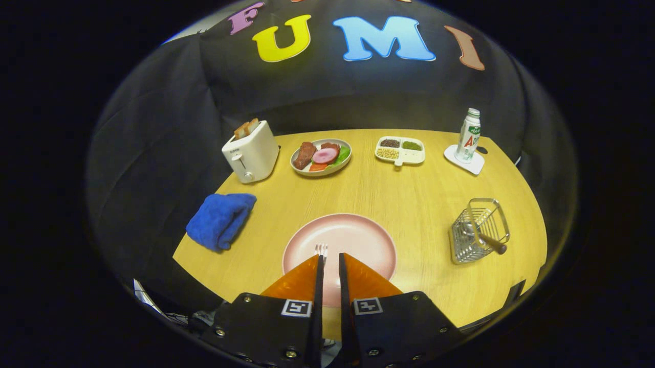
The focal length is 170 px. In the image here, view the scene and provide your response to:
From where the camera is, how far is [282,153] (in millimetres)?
608

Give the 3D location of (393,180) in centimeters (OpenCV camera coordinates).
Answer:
(15.5, -3.0, 40.0)

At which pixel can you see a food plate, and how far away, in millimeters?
(320, 157), 486 millimeters

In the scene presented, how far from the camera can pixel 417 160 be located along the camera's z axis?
427 mm

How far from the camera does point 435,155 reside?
445mm

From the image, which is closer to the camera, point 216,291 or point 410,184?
point 216,291

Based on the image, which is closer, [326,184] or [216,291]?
[216,291]

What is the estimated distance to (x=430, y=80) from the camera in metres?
0.411

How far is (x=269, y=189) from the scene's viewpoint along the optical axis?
0.450 meters

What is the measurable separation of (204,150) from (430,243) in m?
0.979

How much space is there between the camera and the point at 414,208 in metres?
0.325

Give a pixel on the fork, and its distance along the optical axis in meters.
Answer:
[321,250], 0.285 meters

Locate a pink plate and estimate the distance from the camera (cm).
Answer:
[358,232], 29.8 cm

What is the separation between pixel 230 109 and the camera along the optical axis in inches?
27.57

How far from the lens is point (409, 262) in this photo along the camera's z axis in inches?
9.51

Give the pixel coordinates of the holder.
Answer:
[478,231]

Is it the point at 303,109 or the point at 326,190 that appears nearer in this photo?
the point at 326,190

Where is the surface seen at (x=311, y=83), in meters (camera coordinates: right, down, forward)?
(-0.081, -0.502, 0.549)

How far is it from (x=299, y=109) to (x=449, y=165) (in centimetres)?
64.5

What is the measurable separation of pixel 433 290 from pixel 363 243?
16.3cm

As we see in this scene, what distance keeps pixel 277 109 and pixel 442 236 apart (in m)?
0.822
